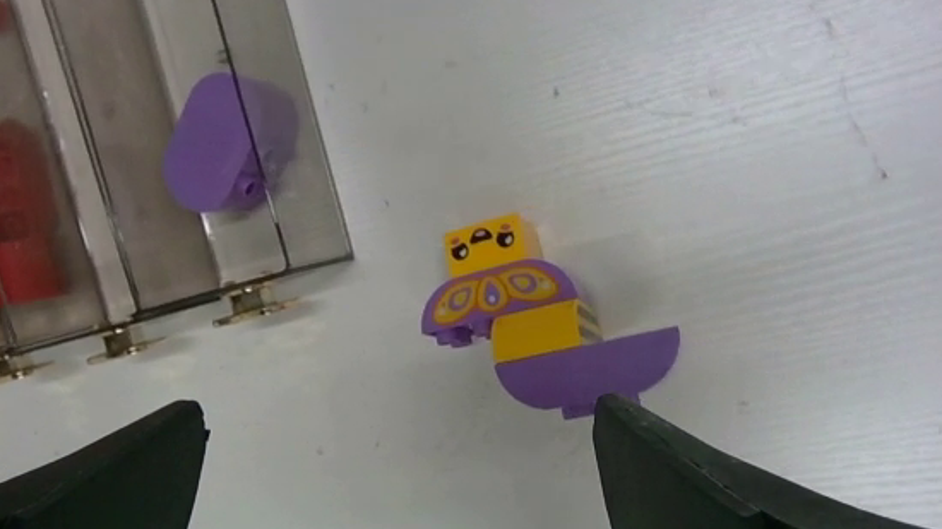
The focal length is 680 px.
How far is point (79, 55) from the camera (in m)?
0.353
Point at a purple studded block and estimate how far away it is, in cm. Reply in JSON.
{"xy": [214, 168], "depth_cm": 29.9}
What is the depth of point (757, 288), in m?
0.266
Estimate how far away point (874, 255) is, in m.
0.251
